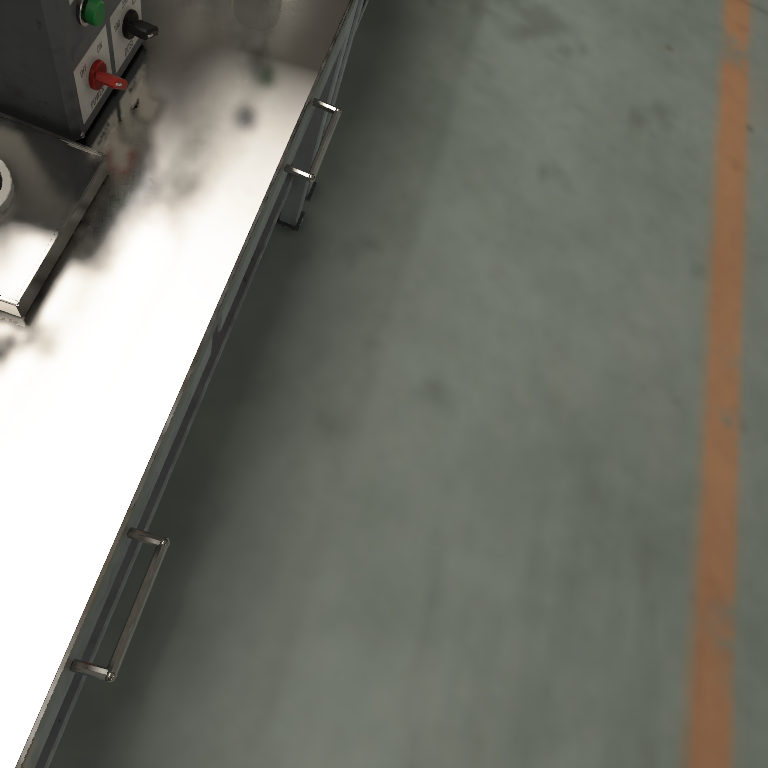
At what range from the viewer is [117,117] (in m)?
0.764

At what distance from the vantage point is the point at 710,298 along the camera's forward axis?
2.134 meters

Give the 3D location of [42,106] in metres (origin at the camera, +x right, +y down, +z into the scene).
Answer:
(-0.361, -0.293, 0.690)

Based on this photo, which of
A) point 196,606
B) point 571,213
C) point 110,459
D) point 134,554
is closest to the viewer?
point 110,459

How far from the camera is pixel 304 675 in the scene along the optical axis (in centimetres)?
139.9

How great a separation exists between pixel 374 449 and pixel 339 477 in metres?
0.116

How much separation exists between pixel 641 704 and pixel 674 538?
437 millimetres

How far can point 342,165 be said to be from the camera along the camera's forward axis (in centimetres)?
191.3

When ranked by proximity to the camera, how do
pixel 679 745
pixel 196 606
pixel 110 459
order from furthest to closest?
1. pixel 679 745
2. pixel 196 606
3. pixel 110 459

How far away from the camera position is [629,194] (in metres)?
2.203

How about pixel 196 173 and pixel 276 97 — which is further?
pixel 276 97

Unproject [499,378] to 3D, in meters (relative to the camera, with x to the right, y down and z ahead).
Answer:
(0.319, -0.015, 1.801)

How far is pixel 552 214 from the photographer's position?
6.802 feet

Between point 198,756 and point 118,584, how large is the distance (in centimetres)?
40.7

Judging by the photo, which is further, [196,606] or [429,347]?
[429,347]

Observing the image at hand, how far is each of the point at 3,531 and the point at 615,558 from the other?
59.05 inches

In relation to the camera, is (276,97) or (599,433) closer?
(276,97)

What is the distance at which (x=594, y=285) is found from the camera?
2.016 meters

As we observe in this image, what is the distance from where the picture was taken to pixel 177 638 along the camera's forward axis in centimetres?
135.7

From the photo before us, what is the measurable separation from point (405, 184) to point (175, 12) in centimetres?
116.4

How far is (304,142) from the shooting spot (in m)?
1.495

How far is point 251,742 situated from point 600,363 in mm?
1336

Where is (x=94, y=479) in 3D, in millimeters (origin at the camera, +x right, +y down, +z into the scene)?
(-274, 90, 617)
